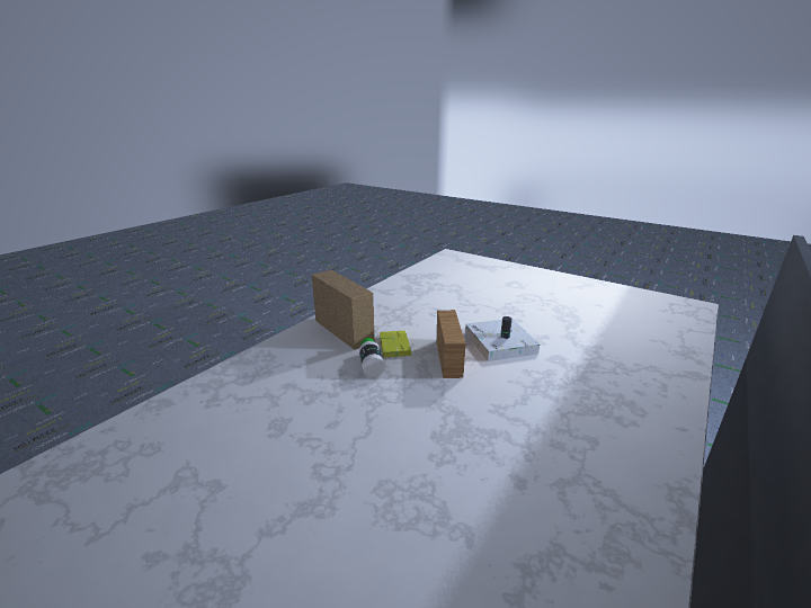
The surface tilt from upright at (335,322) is 0 deg.
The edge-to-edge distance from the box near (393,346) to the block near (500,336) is 5.6 inches.
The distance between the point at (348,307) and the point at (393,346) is 5.1 inches.
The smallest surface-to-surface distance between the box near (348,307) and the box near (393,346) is 0.5 inches.
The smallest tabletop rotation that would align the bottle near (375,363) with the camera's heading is 12 deg.
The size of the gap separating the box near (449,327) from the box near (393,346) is 2.4 inches.
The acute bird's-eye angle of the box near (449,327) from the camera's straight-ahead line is 2 deg.
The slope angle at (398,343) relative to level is 0 deg.
